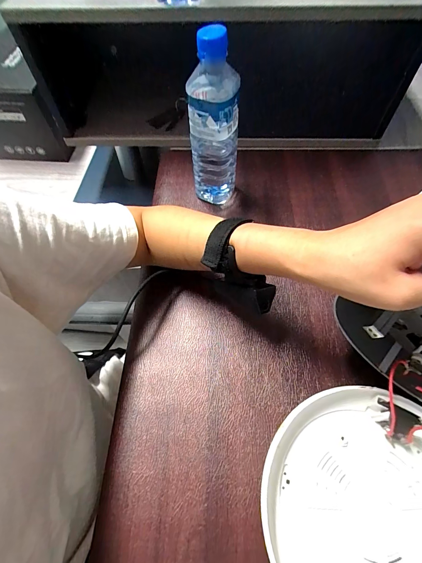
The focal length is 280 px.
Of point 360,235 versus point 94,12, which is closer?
point 360,235

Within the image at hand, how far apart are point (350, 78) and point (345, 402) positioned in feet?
1.61

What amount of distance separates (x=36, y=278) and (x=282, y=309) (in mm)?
281

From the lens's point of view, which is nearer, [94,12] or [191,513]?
[191,513]

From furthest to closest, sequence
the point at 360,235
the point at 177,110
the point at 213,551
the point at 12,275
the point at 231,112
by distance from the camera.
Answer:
the point at 177,110 > the point at 231,112 > the point at 213,551 > the point at 12,275 > the point at 360,235

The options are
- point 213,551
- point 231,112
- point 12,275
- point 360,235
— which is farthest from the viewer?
point 231,112

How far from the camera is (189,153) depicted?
1.750ft

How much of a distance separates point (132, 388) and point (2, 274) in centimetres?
18.4

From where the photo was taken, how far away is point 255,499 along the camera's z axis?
0.27 metres

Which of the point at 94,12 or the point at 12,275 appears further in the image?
the point at 94,12

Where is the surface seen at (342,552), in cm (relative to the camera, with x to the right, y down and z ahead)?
(11.3, 23.3, 23.9)

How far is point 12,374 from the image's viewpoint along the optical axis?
0.673ft

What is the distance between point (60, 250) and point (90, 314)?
0.26 m

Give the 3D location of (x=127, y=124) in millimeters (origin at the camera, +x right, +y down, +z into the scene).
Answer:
(-194, -364, 643)

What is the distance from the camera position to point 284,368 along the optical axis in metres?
0.33

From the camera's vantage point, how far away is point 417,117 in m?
0.60

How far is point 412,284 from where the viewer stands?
172mm

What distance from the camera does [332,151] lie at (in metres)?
0.53

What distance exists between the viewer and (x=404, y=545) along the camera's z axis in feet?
0.79

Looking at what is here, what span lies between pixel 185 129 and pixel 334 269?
0.45 m

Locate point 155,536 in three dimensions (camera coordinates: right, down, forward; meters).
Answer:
(-0.052, 0.236, 0.257)

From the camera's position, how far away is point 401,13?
14.53 inches

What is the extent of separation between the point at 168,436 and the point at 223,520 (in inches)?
3.56
